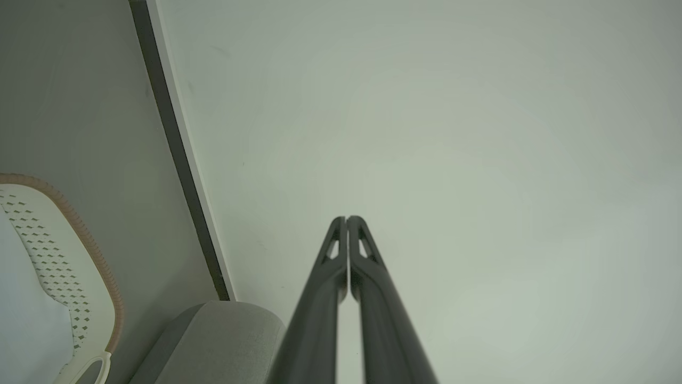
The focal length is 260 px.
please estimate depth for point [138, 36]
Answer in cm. 57.4
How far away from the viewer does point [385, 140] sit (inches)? 27.0
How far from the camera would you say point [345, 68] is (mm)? 605
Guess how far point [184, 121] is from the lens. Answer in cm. 66.8
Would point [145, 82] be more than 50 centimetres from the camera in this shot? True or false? true
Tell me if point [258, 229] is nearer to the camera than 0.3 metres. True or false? false
